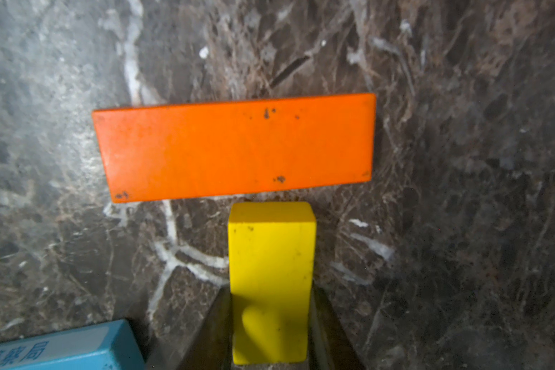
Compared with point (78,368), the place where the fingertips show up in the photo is higher.
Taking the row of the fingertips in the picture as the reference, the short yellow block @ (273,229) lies above it.
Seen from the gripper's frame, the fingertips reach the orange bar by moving 16 mm left, 57 mm up and 8 mm forward.
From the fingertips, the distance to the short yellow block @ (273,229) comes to 34 mm.
